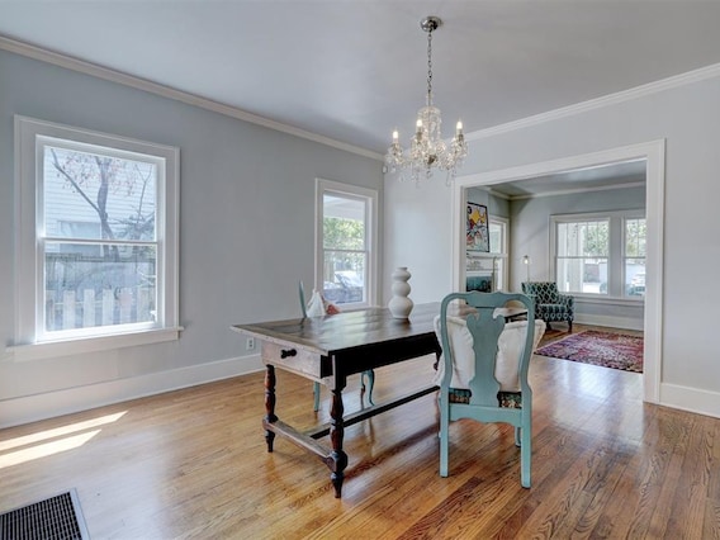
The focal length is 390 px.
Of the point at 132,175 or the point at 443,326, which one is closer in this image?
the point at 443,326

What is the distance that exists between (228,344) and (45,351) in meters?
1.45

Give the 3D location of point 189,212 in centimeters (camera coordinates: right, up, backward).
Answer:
(-160, 54, -372)

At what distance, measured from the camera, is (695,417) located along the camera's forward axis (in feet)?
9.38

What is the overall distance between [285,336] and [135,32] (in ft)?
7.54

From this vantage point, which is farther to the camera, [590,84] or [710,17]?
[590,84]

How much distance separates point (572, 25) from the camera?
94.9 inches

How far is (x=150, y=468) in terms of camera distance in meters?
2.25

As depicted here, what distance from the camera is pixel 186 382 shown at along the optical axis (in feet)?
12.1

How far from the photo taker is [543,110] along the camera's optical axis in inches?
148

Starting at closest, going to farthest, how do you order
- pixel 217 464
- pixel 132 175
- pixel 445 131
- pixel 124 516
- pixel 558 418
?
pixel 124 516 < pixel 217 464 < pixel 558 418 < pixel 132 175 < pixel 445 131

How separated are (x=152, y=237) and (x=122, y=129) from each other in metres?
0.92

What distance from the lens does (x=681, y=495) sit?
190 centimetres

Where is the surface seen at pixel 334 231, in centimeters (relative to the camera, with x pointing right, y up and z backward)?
(-33, 50, -505)

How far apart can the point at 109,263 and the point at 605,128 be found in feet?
14.8

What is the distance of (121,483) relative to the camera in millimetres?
2098

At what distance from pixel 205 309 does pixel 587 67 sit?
3899 mm

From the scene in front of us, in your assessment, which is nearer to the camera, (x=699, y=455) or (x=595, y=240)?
(x=699, y=455)

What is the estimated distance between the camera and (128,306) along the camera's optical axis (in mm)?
3435

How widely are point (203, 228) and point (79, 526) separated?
2.57 m

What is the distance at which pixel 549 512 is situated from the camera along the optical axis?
1.78 meters

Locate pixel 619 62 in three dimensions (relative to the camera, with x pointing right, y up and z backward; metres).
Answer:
(1.94, 1.55, -2.83)

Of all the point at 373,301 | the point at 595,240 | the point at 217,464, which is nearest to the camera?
the point at 217,464
